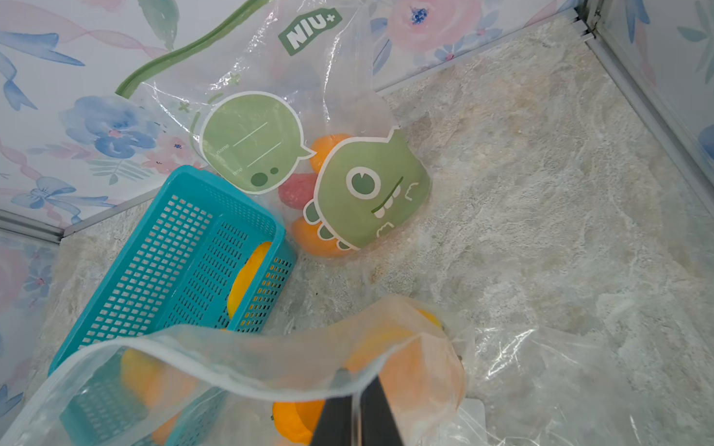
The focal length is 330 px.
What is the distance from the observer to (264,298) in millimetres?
465

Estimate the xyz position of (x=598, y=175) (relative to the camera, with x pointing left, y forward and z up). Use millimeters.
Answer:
(-308, 408, 57)

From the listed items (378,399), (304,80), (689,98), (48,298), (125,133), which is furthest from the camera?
(48,298)

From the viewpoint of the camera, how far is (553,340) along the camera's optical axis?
371 mm

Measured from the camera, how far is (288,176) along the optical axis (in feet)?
1.289

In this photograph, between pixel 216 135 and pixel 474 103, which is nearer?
pixel 216 135

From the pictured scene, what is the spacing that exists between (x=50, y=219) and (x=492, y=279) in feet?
3.092

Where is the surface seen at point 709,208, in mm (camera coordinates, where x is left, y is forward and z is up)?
(-402, 366, 16)

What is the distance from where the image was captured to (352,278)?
0.480m

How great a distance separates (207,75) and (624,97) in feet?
1.730

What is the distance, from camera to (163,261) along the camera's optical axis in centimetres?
56.3

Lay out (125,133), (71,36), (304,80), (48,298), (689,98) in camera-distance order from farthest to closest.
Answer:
(48,298) → (125,133) → (71,36) → (689,98) → (304,80)

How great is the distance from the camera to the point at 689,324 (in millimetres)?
336

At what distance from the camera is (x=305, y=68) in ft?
1.128

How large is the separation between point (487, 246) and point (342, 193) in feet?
0.655

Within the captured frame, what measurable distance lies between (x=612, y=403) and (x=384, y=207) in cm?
30.6

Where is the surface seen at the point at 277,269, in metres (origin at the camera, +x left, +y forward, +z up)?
(0.111, 0.464, -0.059)

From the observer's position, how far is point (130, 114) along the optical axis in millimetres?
553

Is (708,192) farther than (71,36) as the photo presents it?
No

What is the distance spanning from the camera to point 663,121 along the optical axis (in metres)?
0.414

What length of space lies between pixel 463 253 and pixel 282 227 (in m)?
0.240

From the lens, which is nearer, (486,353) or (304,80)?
(304,80)

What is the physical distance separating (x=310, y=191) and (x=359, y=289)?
0.500 ft
